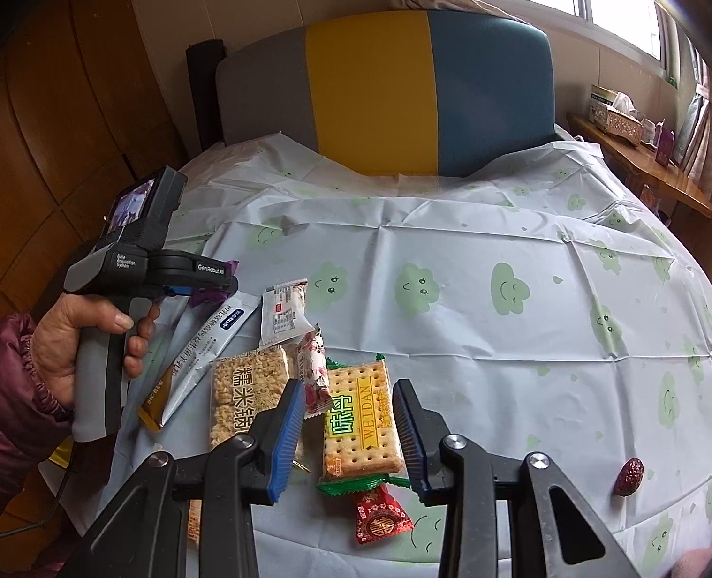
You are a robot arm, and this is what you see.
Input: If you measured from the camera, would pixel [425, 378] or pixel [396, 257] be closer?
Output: Pretty sure it's pixel [425, 378].
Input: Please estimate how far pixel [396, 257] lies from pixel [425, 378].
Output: I'd say 0.143 m.
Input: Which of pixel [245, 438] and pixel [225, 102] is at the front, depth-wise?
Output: Pixel [245, 438] is nearer.
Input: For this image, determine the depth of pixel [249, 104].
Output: Looks like 0.787 m.
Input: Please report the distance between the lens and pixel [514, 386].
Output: About 0.201 m from the camera.
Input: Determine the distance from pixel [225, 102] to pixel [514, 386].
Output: About 1.123 m apart.
